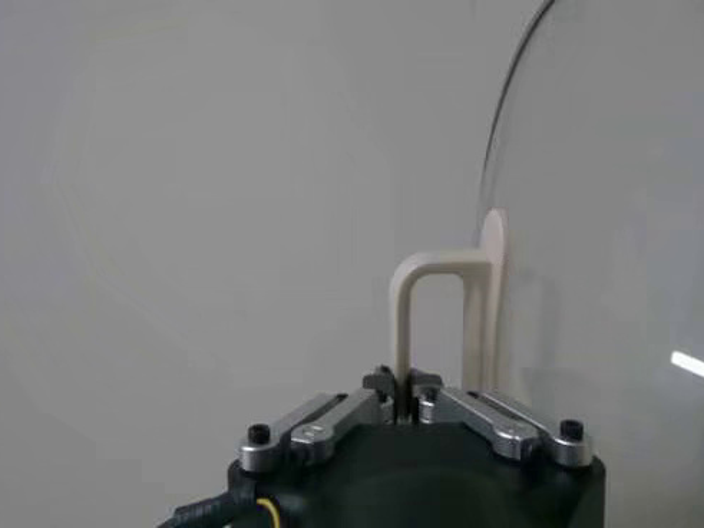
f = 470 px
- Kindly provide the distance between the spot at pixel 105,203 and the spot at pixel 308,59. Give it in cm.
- 30 cm
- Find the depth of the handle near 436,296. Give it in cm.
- 54 cm
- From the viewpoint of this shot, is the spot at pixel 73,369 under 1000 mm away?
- yep
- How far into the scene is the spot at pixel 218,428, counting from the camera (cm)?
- 62 cm
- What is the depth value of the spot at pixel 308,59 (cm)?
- 50 cm
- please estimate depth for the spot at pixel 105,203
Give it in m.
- 0.58 m
